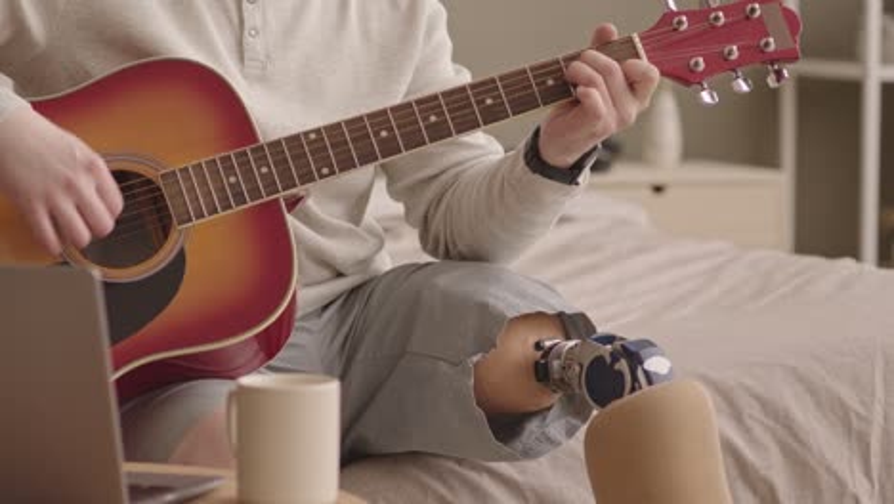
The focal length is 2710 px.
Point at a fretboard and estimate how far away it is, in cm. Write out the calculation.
Pixel: (367, 140)
Opposite edges: (169, 201), (638, 56)
Span in the image = √((638 - 169)² + (201 - 56)²) = 491 px
Real span ≈ 47.6 cm
Depth = focal length · real span / span in the image = 2710 · 47.6 / 491 = 262.7 cm
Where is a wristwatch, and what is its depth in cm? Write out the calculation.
Pixel: (554, 170)
Opposite edges: (526, 155), (589, 168)
Span in the image = √((589 - 526)² + (168 - 155)²) = 64 px
Real span ≈ 6.4 cm
Depth = focal length · real span / span in the image = 2710 · 6.4 / 64 = 271.0 cm
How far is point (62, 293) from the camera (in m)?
2.053
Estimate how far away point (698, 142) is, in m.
5.246
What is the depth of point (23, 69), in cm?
277.0
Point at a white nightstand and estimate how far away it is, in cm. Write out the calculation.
Pixel: (705, 199)
Opposite edges: (591, 178), (784, 214)
Span in the image = √((784 - 591)² + (214 - 178)²) = 196 px
Real span ≈ 34.8 cm
Depth = focal length · real span / span in the image = 2710 · 34.8 / 196 = 481.2 cm
